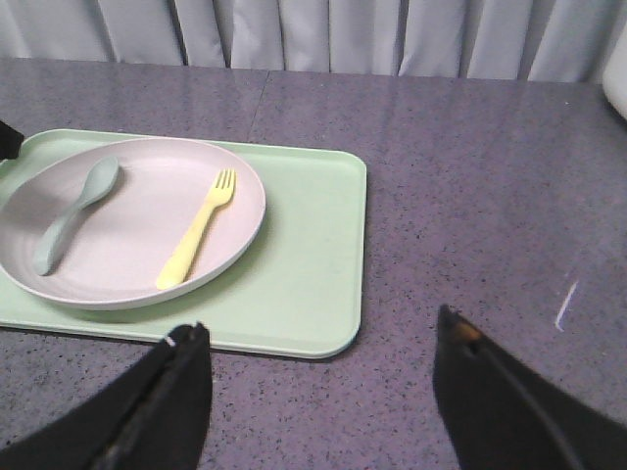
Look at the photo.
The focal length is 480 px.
the fork depth: 0.389 meters
the plate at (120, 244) depth: 0.429 meters
the tray at (288, 301) depth: 0.382 meters
the spoon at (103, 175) depth: 0.487 meters
the plate left or right of hand: left
TCP lateral offset to the fork: left by 0.115 meters
